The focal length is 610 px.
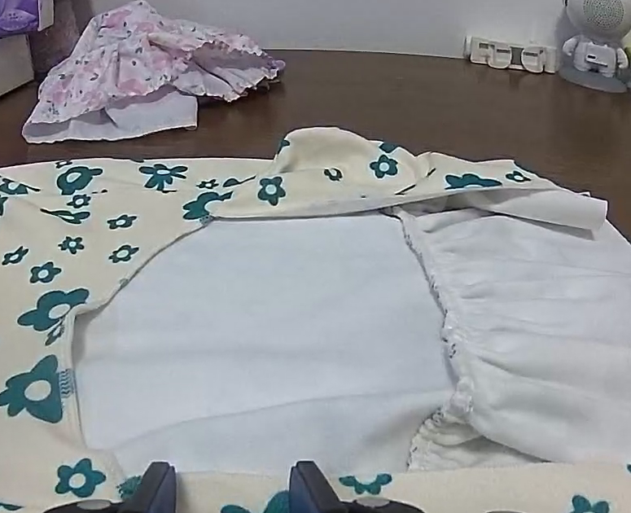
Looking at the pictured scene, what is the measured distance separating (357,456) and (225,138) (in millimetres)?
313

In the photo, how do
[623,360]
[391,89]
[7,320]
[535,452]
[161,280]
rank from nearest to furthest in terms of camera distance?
[535,452]
[623,360]
[7,320]
[161,280]
[391,89]

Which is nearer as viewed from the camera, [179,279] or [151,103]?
[179,279]

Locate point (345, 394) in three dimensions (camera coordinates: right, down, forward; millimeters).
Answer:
(10, 45, 199)

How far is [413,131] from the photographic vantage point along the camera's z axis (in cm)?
44.6

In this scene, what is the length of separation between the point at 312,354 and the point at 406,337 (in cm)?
3.7

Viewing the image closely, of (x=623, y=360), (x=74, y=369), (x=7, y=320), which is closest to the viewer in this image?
(x=623, y=360)

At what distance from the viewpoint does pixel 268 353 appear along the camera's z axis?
0.220 m

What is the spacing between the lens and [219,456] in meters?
0.173

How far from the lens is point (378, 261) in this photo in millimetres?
276

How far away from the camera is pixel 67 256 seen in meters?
0.278

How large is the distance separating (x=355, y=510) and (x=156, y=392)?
0.391ft

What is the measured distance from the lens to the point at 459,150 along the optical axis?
1.356ft

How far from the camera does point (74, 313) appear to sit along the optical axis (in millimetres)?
236

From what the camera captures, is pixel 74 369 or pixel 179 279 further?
pixel 179 279

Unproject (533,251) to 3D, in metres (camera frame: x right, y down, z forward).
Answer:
(0.105, -0.005, 0.280)

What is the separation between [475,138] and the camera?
0.441 metres

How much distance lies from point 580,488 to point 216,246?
200mm

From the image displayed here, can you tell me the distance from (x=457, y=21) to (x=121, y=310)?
23.80 inches

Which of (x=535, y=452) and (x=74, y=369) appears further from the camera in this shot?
(x=74, y=369)

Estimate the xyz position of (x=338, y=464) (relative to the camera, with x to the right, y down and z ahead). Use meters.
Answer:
(0.007, 0.058, 0.166)

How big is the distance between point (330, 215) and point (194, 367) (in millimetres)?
128

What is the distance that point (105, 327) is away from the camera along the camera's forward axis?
23.4cm
